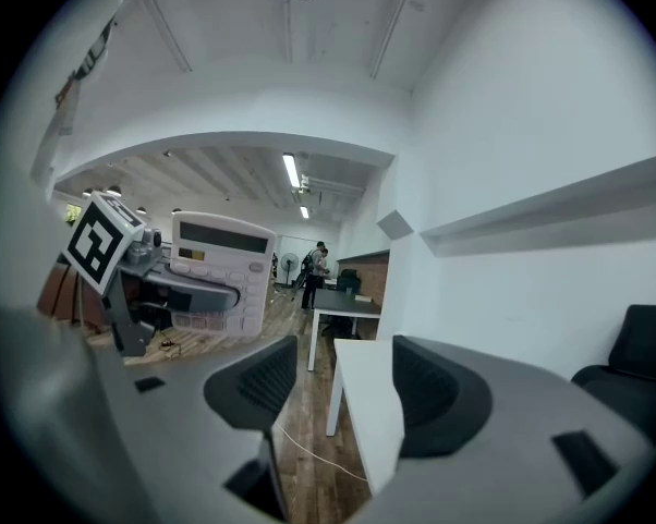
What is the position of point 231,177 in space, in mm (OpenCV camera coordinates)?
(-2731, -2336, 3903)

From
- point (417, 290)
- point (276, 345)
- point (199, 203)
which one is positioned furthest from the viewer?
point (199, 203)

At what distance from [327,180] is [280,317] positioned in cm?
311.6

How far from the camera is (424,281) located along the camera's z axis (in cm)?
102.3

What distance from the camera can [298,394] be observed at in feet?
4.12

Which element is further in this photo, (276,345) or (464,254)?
(464,254)

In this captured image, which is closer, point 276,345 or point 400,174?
point 276,345

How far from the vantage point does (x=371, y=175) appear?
9.364 feet

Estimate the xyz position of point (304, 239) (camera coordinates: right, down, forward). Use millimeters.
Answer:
(-787, -763, 5392)

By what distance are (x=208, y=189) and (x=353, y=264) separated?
5.50 m

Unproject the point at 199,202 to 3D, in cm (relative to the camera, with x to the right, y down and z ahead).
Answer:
(-470.4, -212.0, 494.1)

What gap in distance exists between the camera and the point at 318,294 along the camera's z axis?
2.32 m

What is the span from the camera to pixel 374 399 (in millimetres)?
440

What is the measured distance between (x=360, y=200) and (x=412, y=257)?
2.92 m

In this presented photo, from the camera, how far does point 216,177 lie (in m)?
3.98

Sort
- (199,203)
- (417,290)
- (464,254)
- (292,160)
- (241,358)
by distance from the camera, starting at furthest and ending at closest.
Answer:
(199,203), (292,160), (417,290), (464,254), (241,358)

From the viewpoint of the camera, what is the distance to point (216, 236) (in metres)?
0.15

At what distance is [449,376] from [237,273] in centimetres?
19.4

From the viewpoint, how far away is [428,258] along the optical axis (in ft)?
3.37

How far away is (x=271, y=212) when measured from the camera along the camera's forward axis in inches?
207.23

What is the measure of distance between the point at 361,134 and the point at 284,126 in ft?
2.12

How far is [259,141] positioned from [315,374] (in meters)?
2.41

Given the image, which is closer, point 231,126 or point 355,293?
point 231,126
